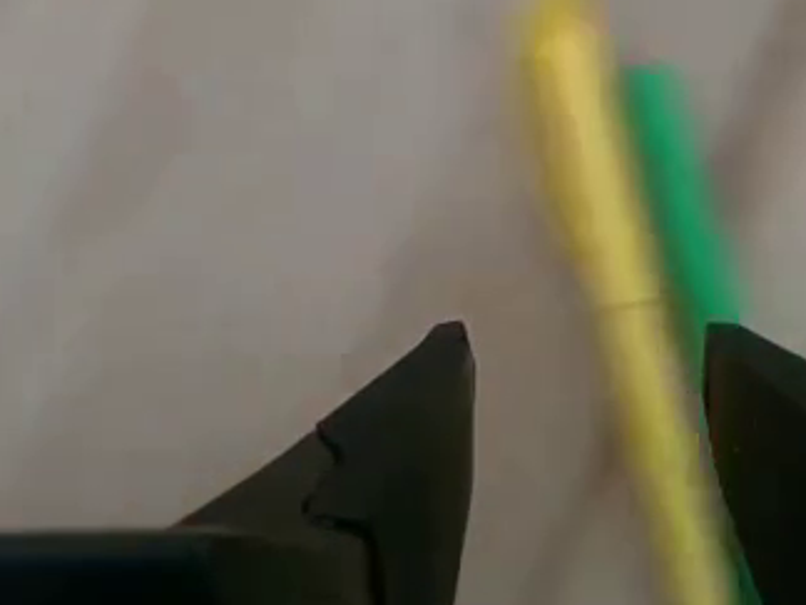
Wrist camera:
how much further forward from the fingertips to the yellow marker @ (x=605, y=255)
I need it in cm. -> That'd be 3.2 cm.
